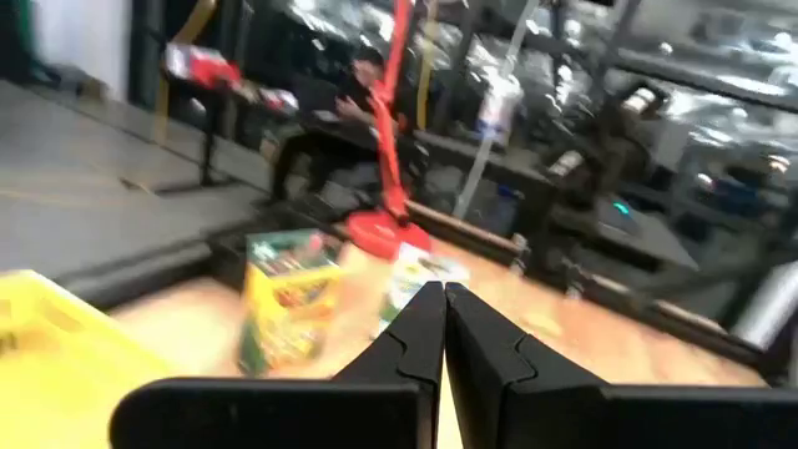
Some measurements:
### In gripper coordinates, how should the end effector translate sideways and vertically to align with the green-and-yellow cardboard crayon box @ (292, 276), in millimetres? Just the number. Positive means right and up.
-97, -86

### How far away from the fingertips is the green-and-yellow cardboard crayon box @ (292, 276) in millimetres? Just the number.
227

